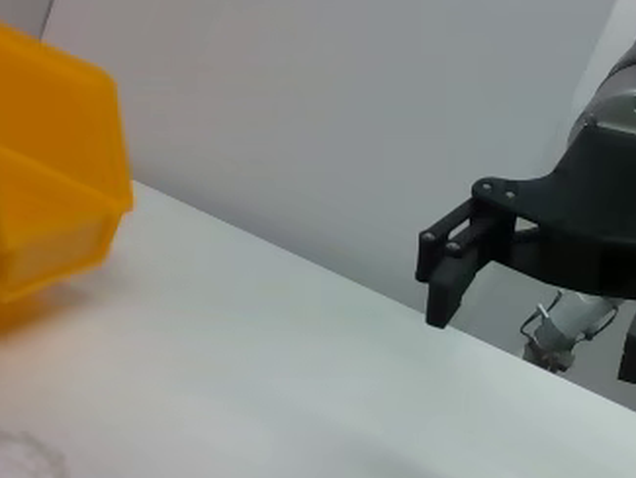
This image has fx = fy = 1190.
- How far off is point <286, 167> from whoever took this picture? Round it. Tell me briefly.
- In this image, the depth of point <286, 167> is roughly 0.95 metres.
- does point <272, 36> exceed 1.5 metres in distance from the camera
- No
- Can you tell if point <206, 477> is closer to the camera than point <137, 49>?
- Yes
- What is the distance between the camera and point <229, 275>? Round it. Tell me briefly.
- From the viewpoint of this photo, point <229, 275> is 0.81 metres away.
